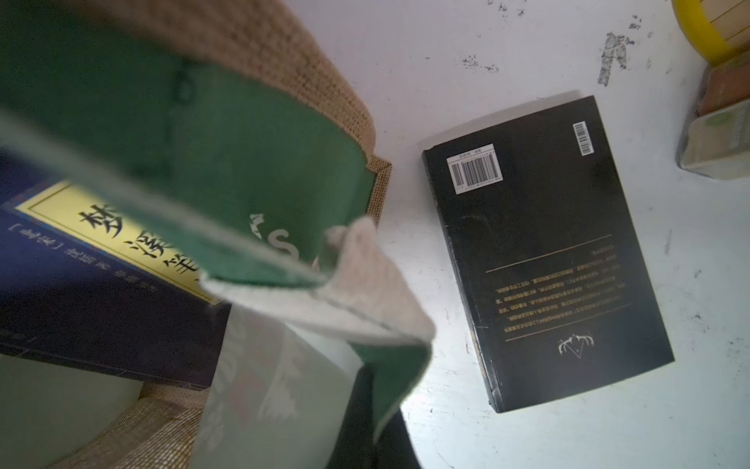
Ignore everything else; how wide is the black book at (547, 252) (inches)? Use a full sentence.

The real-world width of the black book at (547, 252) is close to 5.8 in.

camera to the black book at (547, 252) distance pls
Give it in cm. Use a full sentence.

The camera is separated from the black book at (547, 252) by 21.0 cm.

